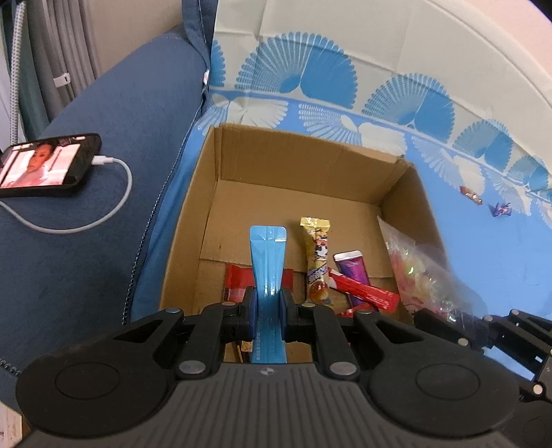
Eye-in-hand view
What is the direct line distance between the spot at pixel x=292, y=205 and the blue sachet located at x=266, y=261? (Unit: centimetres)
22.3 cm
In this image, is the spot at pixel x=74, y=170 over 12 cm away from the camera?
yes
Work out how far the blue sachet located at x=266, y=261 is from the camera's viewpoint. (Unit: centimetres)
15.6 cm
How much distance separates the camera from the spot at pixel x=348, y=356? (Unit: centimetres)
6.3 cm
How far is the spot at pixel x=357, y=75 from me, looking through this camera? (Unit: centimetres)
47.2 cm
Tell me how far into the scene the spot at pixel x=292, y=205 sits, measured from the camera. (Unit: centimetres)
37.0 cm
Out of the spot at pixel x=185, y=324 and the spot at pixel x=435, y=187, which is closer in?
the spot at pixel x=185, y=324
